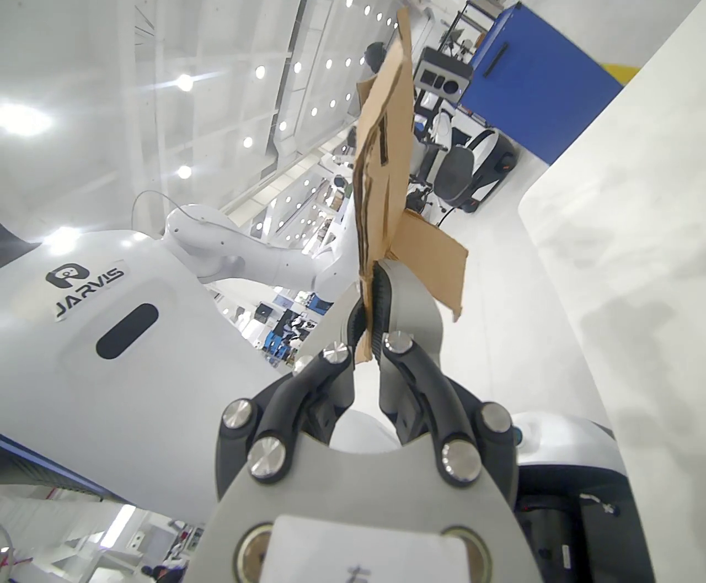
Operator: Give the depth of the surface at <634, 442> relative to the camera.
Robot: approximately 0.21 metres
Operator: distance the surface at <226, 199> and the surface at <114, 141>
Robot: approximately 2.39 metres
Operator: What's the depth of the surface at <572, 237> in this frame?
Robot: approximately 0.39 metres
